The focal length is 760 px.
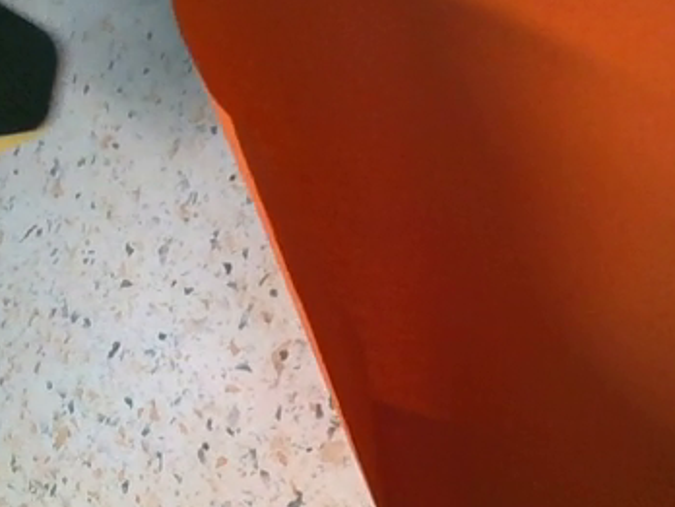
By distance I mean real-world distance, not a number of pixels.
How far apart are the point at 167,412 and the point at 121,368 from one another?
1.8 centimetres

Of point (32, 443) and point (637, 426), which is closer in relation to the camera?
point (637, 426)

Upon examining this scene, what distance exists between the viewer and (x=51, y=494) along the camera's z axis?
0.552ft

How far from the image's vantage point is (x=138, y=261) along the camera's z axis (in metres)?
0.166

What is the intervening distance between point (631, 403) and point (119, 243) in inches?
4.59

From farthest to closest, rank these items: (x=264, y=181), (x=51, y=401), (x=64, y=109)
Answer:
(x=64, y=109)
(x=51, y=401)
(x=264, y=181)

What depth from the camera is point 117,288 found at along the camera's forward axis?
0.169m

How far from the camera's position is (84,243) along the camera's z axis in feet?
0.590

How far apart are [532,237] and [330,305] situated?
0.036 metres

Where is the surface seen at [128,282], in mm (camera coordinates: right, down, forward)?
(-45, 6, 167)

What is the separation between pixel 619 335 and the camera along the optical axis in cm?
10.0

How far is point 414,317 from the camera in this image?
118 mm

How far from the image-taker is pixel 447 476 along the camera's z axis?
11.0 centimetres

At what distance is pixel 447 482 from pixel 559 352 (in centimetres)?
2.6

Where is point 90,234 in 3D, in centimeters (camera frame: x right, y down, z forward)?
(-5.7, -0.4, 17.9)

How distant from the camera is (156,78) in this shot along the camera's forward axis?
176mm

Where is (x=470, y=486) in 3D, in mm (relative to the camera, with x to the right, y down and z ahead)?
(19, 34, 108)

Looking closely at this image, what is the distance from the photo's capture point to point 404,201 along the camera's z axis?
123 mm

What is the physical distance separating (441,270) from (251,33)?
0.063 meters

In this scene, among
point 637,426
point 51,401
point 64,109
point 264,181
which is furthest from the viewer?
point 64,109

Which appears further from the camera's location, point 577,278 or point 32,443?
point 32,443

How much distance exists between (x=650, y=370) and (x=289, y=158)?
7.1 cm

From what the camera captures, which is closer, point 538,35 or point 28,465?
point 538,35
